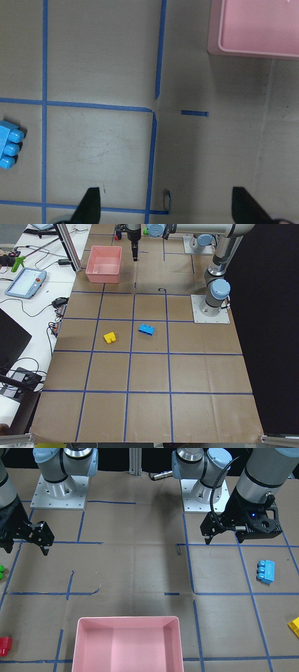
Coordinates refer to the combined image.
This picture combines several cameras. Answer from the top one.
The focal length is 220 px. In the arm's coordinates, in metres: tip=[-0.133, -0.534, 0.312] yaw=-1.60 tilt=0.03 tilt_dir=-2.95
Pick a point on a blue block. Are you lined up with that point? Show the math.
Blue block: pixel (9, 144)
Spot straight below the gripper: (155, 119)
Offset right in the picture: about -0.308 m
Offset up in the picture: about -0.044 m
Picture right, in the arm's axes = (cos(yaw), sin(yaw)) = (cos(-1.60), sin(-1.60)) = (-0.029, -1.000)
Picture up, in the arm's axes = (-sin(yaw), cos(yaw)) = (1.000, -0.029)
Move = offset right * picture right + offset up * picture up = -0.308 * (-0.029, -1.000) + (-0.044) * (1.000, -0.029) = (-0.035, 0.309) m
Goal = tip + move = (-0.133, -0.534) + (-0.035, 0.309) = (-0.168, -0.225) m
Length of the move = sqrt((-0.035)^2 + 0.309^2) = 0.311 m
Lined up (within 0.02 m)? 0.311 >= 0.02, so no
